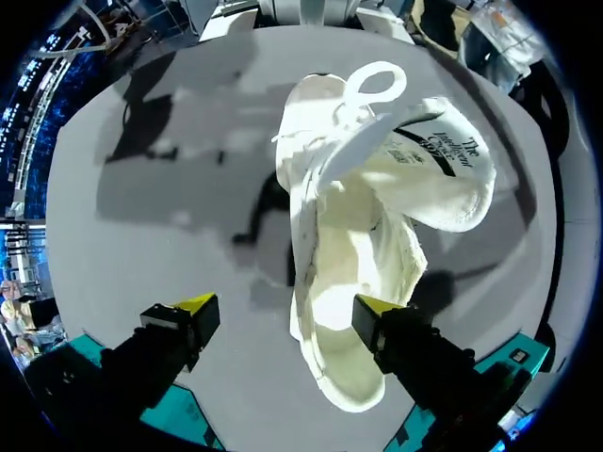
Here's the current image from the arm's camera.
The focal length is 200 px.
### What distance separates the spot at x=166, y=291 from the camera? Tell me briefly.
8.3 inches from the camera.

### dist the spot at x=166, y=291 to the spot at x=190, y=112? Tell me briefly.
Roughly 9.4 inches in a straight line.

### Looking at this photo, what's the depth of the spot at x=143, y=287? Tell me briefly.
The camera is 8.4 inches from the spot at x=143, y=287.

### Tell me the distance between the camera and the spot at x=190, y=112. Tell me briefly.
8.2 inches from the camera.

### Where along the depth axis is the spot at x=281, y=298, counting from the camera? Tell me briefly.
8.1 inches.

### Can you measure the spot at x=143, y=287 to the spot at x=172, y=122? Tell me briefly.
Somewhere around 9.2 inches.

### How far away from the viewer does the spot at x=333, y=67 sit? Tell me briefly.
Approximately 8.0 inches.

